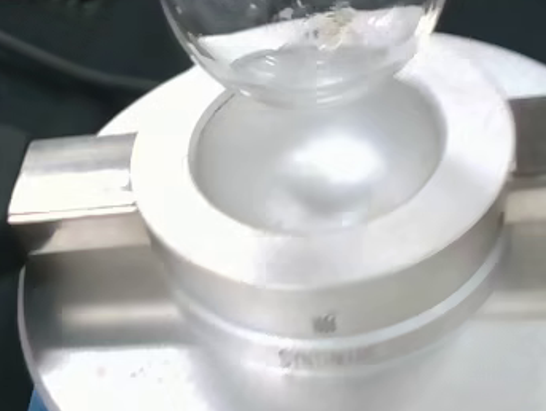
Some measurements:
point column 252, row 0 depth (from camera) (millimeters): 162
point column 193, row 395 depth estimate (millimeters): 195
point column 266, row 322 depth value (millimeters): 187
